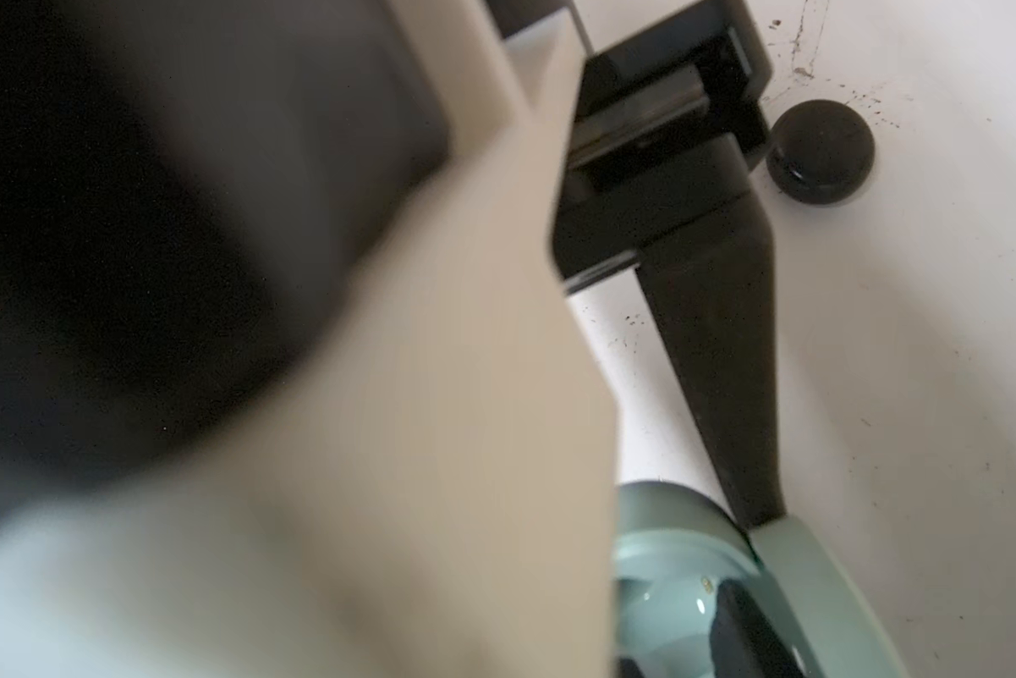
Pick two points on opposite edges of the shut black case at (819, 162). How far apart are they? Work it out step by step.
Real size ≈ 4.8 cm
Edge pixels: (813, 205), (830, 100)
Size in pixels = √((830 - 813)² + (205 - 100)²) = 106 px
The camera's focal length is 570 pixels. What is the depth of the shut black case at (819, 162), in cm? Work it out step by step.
Depth = focal length × real size / size in pixels = 570 × 4.8 / 106 = 25.8 cm
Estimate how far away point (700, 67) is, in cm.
8.9
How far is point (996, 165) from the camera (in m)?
0.275
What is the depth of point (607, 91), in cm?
8.5
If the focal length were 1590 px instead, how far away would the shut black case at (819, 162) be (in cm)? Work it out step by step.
Depth = focal length × real size / size in pixels = 1590 × 4.8 / 106 = 72.0 cm
